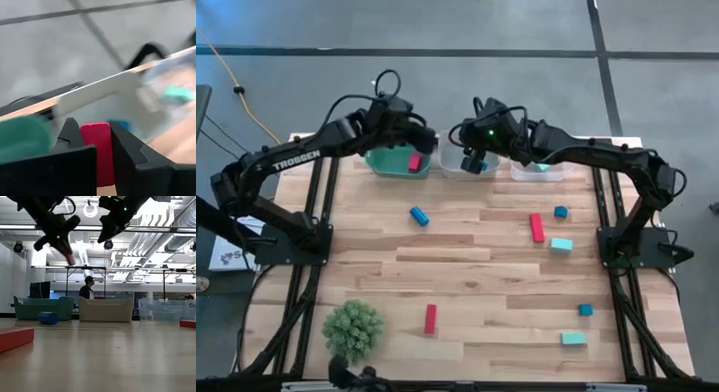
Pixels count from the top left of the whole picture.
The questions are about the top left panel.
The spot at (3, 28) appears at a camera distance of 5 ft.
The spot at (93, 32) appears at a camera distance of 6 ft.
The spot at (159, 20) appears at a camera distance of 8 ft.
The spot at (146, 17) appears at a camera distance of 8 ft.
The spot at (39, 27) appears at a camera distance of 5 ft.
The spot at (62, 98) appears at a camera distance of 1 ft.
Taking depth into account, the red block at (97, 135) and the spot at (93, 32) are 6 ft apart.
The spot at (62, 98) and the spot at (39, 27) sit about 5 ft from each other.
